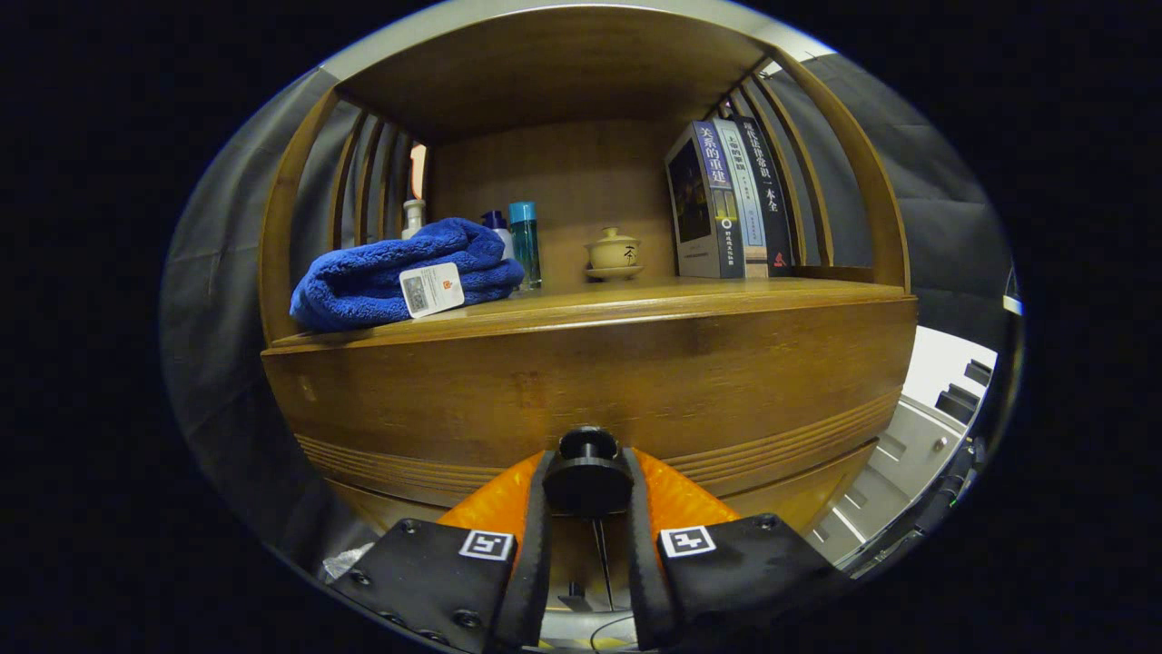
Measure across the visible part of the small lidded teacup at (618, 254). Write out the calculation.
Actual span ≈ 7.4 cm
Edges: (587, 254), (638, 254)
Apparent span = 638 − 587 = 51 px
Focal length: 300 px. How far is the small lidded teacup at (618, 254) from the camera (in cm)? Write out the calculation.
Depth = focal length × actual span ÷ apparent span = 300 × 7.4 ÷ 51 = 43.5 cm
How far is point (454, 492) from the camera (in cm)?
15.0
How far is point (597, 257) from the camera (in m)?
0.411
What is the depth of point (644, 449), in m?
0.150
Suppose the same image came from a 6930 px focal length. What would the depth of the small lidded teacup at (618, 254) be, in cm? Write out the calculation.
Depth = focal length × actual span ÷ apparent span = 6930 × 7.4 ÷ 51 = 1005.5 cm
